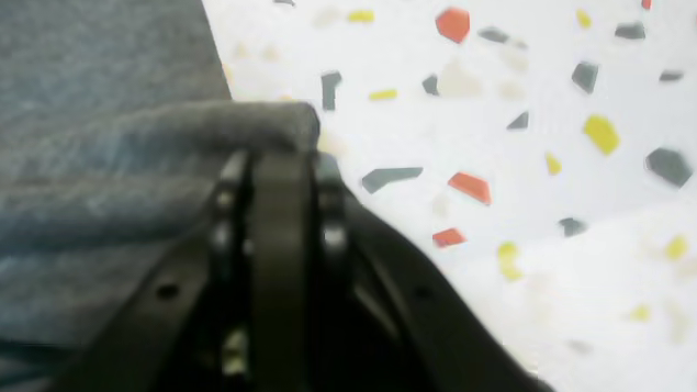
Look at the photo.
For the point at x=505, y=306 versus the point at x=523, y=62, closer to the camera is the point at x=505, y=306.
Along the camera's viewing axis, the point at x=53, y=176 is 6.0 inches out.
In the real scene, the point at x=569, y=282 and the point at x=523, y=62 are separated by 3.0 inches, point to point.
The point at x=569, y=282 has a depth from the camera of 7.3 inches.
